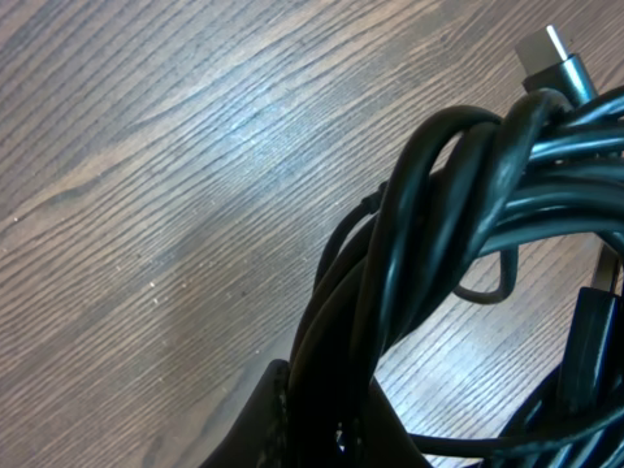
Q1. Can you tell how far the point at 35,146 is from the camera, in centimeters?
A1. About 25.7 cm

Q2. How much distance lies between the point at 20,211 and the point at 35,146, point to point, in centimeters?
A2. About 4.0 cm

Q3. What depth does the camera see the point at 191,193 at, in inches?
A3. About 10.6 in

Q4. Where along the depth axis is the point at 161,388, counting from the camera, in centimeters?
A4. About 27.6 cm

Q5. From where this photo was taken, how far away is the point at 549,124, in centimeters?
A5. About 8.4 cm

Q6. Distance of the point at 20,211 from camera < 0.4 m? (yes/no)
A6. Yes

